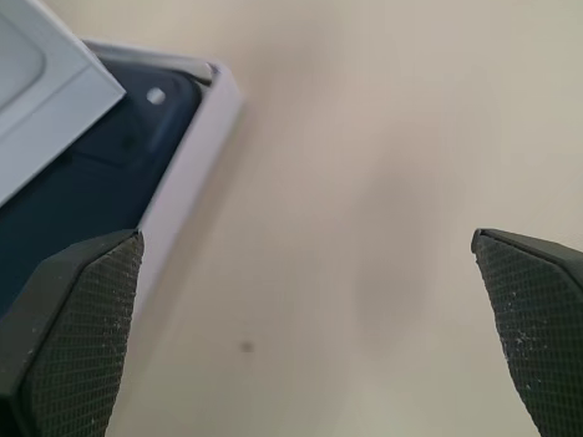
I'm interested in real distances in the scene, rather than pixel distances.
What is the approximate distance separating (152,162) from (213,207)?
0.03m

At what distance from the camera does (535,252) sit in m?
0.08

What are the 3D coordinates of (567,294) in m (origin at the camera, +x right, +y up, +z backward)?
(0.041, -0.011, -0.074)

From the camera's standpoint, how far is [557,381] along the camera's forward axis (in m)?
0.08

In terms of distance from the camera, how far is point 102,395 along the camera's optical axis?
75 millimetres

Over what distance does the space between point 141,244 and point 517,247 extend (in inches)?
2.90

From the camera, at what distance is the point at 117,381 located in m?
0.08

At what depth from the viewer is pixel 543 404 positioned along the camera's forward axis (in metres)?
0.08

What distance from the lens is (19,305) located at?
64 millimetres

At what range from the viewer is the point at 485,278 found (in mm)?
102

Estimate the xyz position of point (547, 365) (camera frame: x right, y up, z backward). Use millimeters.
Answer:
(40, -23, -78)

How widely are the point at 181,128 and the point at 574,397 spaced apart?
157mm

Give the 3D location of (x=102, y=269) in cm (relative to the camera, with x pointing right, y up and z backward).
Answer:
(-3.1, -0.8, -7.8)

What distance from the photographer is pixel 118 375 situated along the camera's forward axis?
8.4 cm

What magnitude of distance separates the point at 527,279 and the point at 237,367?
10.2 cm

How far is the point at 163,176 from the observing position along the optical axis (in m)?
0.18
